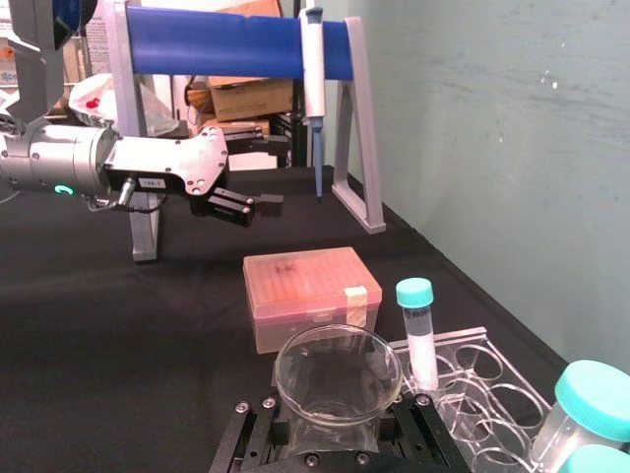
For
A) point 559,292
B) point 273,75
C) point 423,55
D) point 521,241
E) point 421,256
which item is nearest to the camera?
point 273,75

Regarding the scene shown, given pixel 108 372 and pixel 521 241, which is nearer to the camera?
pixel 108 372

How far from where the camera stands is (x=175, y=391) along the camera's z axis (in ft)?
0.999

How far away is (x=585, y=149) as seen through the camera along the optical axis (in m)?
0.583

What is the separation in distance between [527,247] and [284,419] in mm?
710

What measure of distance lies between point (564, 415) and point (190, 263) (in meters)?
0.392

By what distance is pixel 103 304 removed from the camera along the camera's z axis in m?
0.392

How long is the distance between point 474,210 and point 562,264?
0.732 ft

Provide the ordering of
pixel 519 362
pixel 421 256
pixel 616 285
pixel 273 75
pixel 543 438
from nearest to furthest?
pixel 543 438 → pixel 519 362 → pixel 273 75 → pixel 421 256 → pixel 616 285

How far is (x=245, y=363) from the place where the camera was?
1.093ft

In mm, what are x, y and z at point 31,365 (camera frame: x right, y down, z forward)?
(-235, 106, 320)

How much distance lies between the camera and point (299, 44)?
46.4cm

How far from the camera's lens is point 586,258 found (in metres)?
0.604

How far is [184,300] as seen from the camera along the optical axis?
0.404 meters

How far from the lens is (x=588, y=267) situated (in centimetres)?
60.2

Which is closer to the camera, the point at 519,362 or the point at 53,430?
the point at 53,430

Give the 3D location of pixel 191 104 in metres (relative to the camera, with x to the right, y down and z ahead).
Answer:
(-0.700, -0.762, 2.219)

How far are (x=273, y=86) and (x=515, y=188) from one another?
1413mm

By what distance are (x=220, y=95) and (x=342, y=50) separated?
4.819 feet

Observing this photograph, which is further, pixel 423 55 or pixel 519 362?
pixel 423 55

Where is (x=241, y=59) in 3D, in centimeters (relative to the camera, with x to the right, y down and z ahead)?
(-8.3, -20.7, 44.8)

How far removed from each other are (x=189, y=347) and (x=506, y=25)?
2.466 feet

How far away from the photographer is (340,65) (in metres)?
0.493
